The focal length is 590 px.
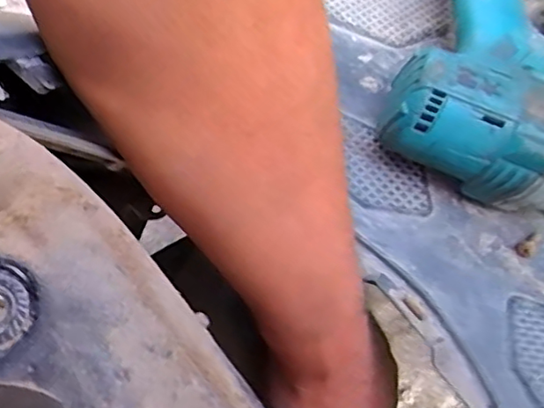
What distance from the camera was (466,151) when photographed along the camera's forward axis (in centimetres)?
30.6

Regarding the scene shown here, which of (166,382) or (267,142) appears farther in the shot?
(267,142)

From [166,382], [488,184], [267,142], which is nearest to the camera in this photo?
[166,382]

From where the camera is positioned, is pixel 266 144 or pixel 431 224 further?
pixel 431 224

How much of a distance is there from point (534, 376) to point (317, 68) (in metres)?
0.21

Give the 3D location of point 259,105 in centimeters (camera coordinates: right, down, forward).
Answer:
(-0.4, -3.0, 17.8)

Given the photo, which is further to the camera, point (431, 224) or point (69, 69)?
point (431, 224)

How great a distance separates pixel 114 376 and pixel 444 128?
0.813ft

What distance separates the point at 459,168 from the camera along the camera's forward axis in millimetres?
315

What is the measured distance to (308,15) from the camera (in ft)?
0.58

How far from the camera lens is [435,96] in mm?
295

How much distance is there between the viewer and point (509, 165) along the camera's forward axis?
306 millimetres

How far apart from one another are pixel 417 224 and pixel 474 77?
8.2 centimetres

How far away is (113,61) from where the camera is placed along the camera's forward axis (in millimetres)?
163

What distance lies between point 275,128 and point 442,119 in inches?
5.51

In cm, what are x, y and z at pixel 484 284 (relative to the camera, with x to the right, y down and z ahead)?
(10.9, 4.2, 33.0)

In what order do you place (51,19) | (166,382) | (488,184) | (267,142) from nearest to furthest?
1. (166,382)
2. (51,19)
3. (267,142)
4. (488,184)

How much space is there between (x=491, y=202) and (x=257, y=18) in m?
0.22

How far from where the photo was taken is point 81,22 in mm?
160

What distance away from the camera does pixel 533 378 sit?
311 millimetres

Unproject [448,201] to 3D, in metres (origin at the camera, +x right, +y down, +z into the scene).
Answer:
(0.096, -0.002, 0.347)

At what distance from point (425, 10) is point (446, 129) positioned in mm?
135

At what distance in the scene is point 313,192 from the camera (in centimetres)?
21.4
